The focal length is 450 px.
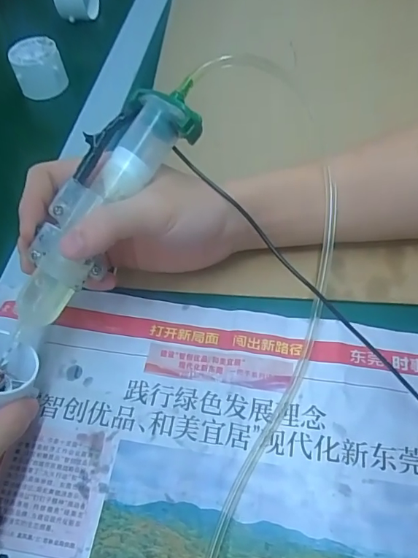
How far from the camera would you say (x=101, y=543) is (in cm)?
22.8

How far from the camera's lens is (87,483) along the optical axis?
0.814 feet

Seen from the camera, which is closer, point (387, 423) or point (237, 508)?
point (237, 508)

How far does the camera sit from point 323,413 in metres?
0.273

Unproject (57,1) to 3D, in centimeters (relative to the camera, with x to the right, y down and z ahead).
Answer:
(-17.7, -31.5, 57.9)

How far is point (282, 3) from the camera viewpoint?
596mm

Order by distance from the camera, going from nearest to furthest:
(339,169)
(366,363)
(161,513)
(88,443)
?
(161,513), (88,443), (366,363), (339,169)

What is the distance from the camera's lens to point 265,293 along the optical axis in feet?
1.094

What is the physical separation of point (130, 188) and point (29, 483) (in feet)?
0.611

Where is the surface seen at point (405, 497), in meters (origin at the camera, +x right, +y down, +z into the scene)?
(0.113, 0.125, 0.240)

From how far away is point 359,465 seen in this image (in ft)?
0.828

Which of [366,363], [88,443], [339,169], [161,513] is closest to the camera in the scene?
[161,513]

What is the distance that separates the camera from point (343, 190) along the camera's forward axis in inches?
12.95

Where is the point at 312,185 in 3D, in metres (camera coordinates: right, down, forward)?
(0.071, -0.061, 0.325)

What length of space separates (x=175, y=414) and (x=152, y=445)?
0.024 m

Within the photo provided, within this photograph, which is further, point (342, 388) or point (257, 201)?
point (257, 201)

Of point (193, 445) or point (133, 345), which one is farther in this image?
point (133, 345)

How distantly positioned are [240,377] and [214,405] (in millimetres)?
27

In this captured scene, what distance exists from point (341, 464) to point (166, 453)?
106 mm

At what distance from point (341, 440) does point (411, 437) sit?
42 mm

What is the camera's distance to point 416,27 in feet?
1.855

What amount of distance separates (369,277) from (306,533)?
0.631 ft

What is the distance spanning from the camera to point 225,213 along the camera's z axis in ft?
0.988
